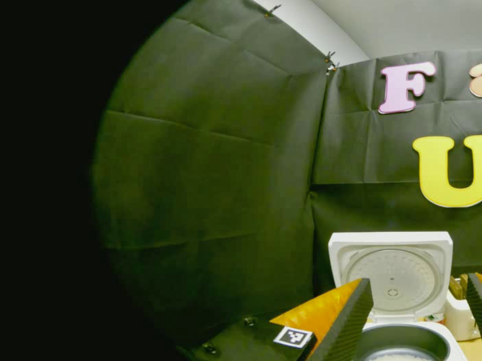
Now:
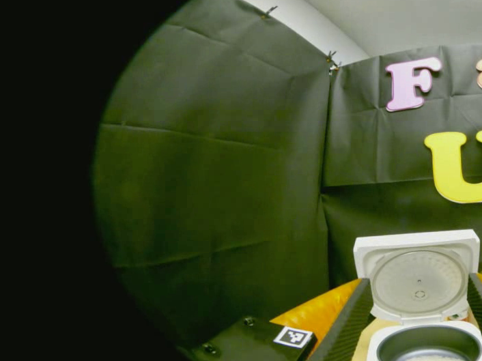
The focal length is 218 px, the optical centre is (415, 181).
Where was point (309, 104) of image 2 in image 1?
[304, 102]
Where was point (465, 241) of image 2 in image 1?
[438, 242]
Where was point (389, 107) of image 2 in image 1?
[381, 109]
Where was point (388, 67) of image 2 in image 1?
[383, 70]
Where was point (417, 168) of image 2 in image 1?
[404, 170]
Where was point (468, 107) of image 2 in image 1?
[458, 112]
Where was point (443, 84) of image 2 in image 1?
[435, 89]
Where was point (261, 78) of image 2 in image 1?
[259, 75]
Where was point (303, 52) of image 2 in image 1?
[302, 51]
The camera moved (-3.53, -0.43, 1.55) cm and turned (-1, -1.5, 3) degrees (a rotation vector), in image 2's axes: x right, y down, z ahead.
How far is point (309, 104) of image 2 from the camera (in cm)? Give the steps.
Match in image 1: (304, 102)
Lens distortion: too large to triangulate
Estimated depth ≈ 95.6 cm
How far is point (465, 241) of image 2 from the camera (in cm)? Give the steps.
Match in image 1: (438, 242)
Lens distortion: too large to triangulate
Estimated depth ≈ 39.9 cm
